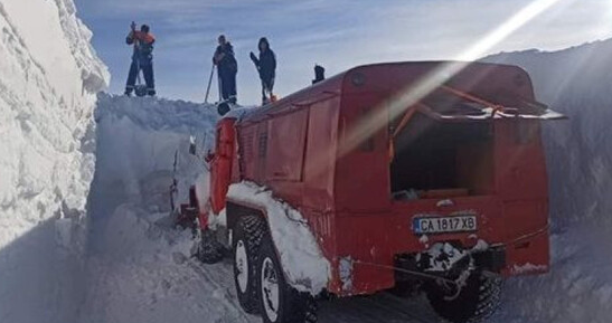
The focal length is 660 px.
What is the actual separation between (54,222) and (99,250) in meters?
4.14

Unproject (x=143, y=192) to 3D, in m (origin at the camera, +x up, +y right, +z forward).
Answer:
(-0.71, -3.67, 14.90)

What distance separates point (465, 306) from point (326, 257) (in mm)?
1781

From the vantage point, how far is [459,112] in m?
4.83

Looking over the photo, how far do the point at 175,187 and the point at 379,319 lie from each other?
7.57 m

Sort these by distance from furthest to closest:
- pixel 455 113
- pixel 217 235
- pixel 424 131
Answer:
pixel 217 235 > pixel 424 131 > pixel 455 113

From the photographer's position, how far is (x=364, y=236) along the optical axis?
4981 millimetres

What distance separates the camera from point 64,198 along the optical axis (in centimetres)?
837

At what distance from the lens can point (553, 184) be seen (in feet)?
23.5

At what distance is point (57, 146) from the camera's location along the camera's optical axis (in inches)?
310

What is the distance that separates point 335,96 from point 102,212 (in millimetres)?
10081

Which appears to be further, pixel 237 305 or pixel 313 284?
pixel 237 305

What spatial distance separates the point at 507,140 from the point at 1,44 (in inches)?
154

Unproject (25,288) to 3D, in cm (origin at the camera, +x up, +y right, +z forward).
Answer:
(-102, -224, 523)

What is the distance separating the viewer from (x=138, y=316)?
7.14 m

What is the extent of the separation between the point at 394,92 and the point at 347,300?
118 inches

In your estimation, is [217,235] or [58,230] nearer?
[58,230]

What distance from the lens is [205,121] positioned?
1841 centimetres

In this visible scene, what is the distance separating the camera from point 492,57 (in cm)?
981

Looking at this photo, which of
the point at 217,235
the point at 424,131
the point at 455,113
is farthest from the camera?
the point at 217,235

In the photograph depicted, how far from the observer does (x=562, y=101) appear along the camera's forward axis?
7555mm

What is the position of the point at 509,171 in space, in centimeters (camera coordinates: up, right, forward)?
(-8, 165, 542)

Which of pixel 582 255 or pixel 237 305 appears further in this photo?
pixel 237 305
